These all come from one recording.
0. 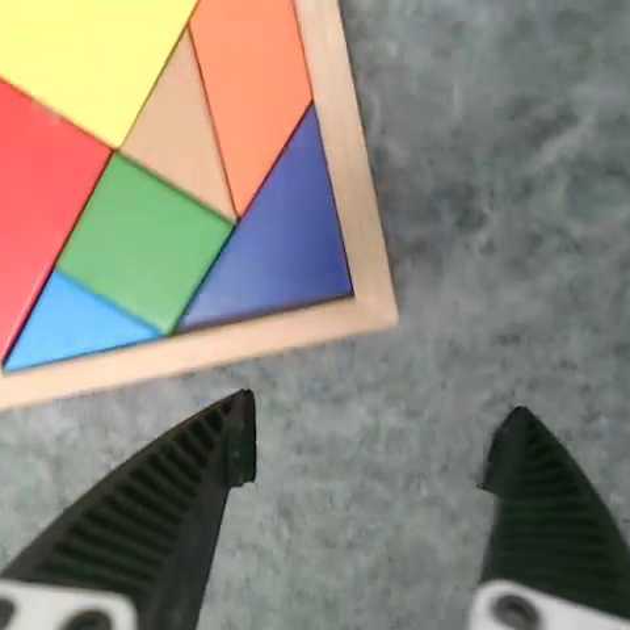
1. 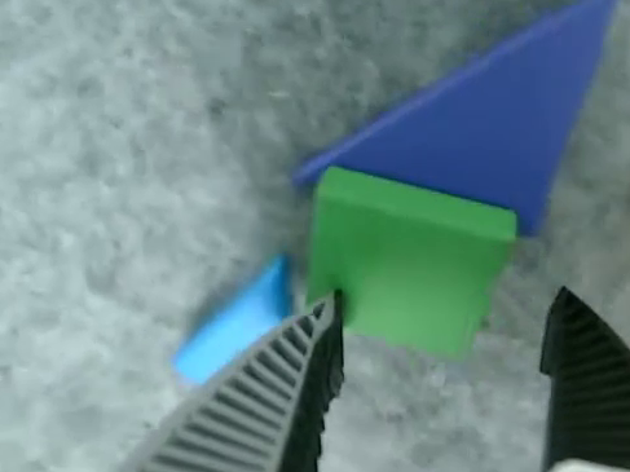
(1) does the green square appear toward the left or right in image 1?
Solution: right
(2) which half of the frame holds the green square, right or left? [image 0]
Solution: left
